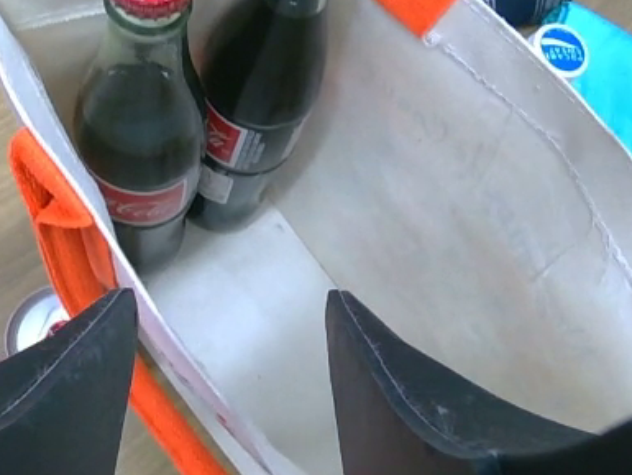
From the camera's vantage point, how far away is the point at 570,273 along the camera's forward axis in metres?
0.29

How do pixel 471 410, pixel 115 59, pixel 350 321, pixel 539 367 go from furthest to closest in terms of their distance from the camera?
pixel 539 367
pixel 115 59
pixel 350 321
pixel 471 410

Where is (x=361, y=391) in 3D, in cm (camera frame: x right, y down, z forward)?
(0.7, 2.4, 10.1)

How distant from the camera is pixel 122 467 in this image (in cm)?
40.3

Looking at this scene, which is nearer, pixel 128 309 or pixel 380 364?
pixel 380 364

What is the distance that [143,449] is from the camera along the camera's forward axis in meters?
0.41

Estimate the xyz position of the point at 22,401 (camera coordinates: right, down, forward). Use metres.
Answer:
(-0.038, 0.021, 0.081)

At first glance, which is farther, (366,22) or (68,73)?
(366,22)

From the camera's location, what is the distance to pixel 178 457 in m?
0.31

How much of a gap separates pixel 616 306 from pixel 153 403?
0.21 m

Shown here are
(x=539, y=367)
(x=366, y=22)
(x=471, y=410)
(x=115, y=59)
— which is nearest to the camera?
(x=471, y=410)

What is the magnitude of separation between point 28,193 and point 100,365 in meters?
0.11

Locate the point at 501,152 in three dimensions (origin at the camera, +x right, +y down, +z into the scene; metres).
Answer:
(0.081, -0.038, 0.291)

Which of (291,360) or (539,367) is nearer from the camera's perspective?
(539,367)

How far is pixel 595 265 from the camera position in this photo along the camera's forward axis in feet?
0.93

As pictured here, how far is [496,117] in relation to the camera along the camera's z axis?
28.0cm

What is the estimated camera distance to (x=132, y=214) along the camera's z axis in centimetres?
30.7

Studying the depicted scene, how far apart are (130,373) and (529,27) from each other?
1.818 feet

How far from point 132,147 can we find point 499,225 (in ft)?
0.58

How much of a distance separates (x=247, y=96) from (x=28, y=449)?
0.756 ft

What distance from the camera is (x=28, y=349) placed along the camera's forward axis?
101mm

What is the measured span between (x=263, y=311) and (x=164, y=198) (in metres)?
0.18

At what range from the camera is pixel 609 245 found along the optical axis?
27.2 centimetres
